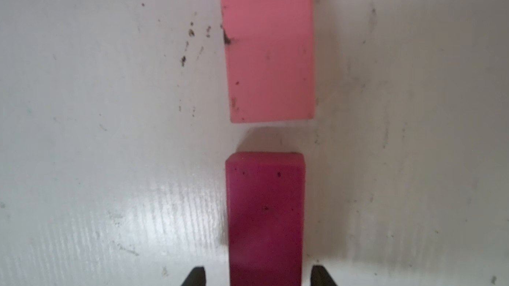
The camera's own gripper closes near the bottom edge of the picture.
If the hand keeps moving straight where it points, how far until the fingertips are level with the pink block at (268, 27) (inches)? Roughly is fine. Approx. 1 inch.
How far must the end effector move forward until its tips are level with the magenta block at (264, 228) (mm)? Estimated 7 millimeters.
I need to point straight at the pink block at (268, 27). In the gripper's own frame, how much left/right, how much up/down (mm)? Shift 4 millimeters right and 83 millimeters up.
